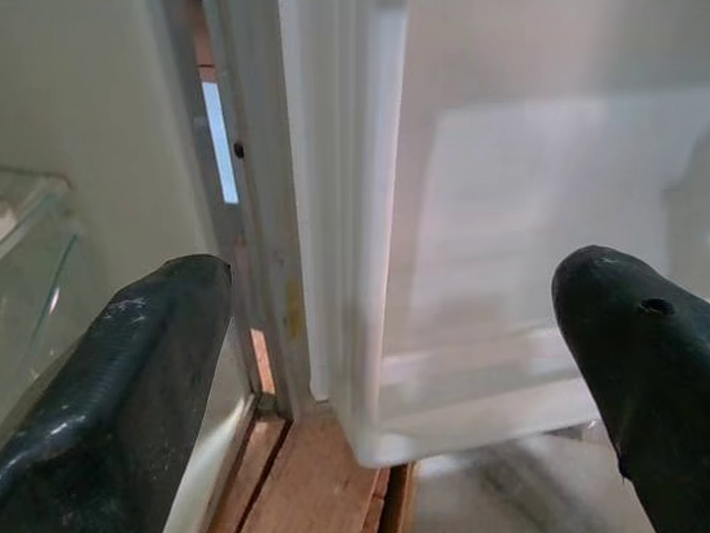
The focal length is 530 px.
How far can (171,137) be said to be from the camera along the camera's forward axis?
0.900 feet

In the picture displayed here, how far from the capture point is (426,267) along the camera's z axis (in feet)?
1.191

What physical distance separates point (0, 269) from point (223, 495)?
0.883 feet

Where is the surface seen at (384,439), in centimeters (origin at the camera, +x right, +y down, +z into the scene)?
(1.9, 11.3, 34.9)

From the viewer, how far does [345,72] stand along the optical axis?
0.624 feet

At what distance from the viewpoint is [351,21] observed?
0.568 ft

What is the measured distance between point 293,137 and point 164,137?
71 mm

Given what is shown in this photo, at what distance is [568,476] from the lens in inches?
26.49

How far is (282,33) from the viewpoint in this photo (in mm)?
223

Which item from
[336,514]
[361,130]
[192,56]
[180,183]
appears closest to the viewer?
[361,130]

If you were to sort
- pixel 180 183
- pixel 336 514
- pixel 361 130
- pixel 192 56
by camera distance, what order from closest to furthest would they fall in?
pixel 361 130 → pixel 192 56 → pixel 180 183 → pixel 336 514

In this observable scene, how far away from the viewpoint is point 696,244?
376 millimetres

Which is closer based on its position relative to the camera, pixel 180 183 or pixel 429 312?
pixel 180 183

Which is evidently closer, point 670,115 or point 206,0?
point 206,0

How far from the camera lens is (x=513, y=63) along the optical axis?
0.267m

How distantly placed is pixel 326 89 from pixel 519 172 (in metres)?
0.155

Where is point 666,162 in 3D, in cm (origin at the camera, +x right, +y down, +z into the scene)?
(19.8, -6.6, 33.1)

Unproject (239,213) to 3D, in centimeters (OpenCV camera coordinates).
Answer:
(-6.9, -3.2, 31.3)

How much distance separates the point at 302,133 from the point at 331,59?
61mm

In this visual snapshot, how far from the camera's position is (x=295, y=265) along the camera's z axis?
12.82 inches

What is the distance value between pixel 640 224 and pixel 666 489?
338 millimetres

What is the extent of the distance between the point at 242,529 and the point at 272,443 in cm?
7.6

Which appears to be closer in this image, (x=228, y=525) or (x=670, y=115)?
(x=670, y=115)
